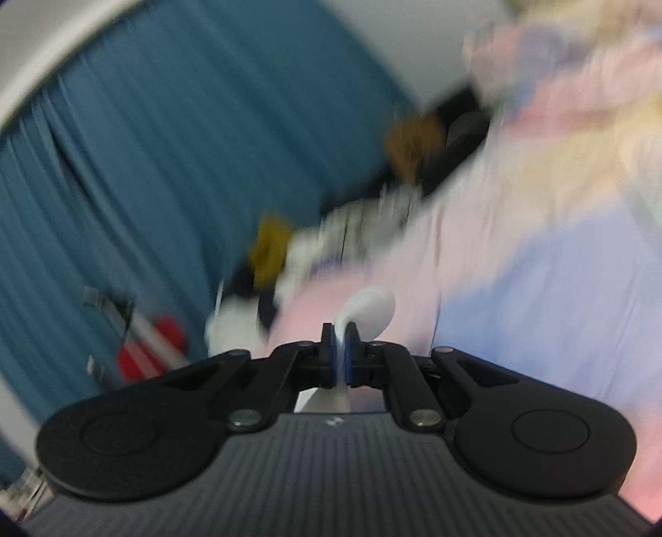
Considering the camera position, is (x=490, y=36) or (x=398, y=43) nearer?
(x=490, y=36)

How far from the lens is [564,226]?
0.881ft

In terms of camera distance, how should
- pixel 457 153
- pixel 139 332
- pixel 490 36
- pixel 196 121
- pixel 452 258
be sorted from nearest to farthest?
pixel 452 258
pixel 490 36
pixel 457 153
pixel 139 332
pixel 196 121

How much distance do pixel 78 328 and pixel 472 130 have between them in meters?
2.055

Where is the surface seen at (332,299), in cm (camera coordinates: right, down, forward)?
(-0.8, 6.2, 46.3)

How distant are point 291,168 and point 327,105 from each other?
43.4 centimetres

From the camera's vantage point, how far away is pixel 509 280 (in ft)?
0.931

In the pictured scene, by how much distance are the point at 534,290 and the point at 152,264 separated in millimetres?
1542

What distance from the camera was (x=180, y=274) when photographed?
4.509ft

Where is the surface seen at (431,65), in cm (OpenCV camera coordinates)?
(51.4, -105.9, 139.5)

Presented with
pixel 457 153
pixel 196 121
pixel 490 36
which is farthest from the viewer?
pixel 196 121

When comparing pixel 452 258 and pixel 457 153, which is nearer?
pixel 452 258

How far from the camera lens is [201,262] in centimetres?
140.7

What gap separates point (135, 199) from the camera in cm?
129.1

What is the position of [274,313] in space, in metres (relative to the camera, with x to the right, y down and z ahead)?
(-0.212, 0.187, 1.016)

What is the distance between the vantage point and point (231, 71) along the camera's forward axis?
1.410m

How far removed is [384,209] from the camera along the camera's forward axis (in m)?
1.189

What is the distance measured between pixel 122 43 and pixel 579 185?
2.215 m

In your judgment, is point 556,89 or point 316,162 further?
point 316,162

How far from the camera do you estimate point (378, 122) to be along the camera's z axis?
1677mm

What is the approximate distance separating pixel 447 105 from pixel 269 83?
952 millimetres

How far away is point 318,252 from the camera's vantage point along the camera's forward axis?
104.3 cm

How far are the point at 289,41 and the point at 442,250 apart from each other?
5.692 ft
